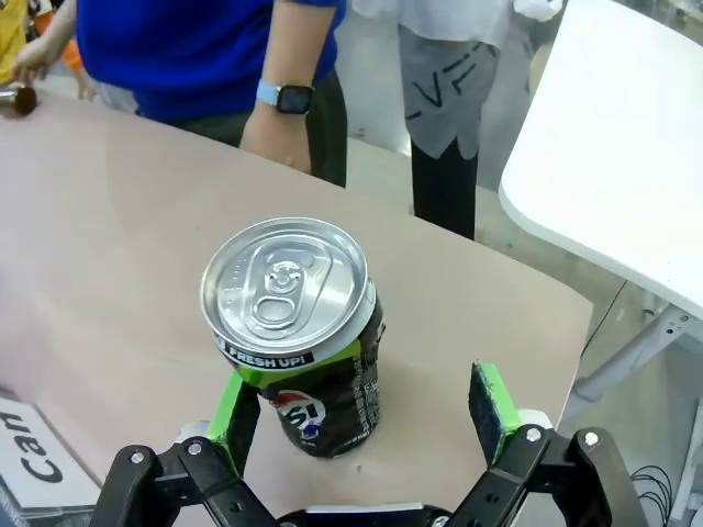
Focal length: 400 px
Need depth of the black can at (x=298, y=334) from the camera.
roughly 0.114 m
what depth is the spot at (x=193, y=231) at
roughly 0.309 m
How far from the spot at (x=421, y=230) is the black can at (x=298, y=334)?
roughly 0.202 m
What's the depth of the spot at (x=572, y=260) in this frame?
roughly 1.343 m
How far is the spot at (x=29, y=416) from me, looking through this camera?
roughly 0.198 m
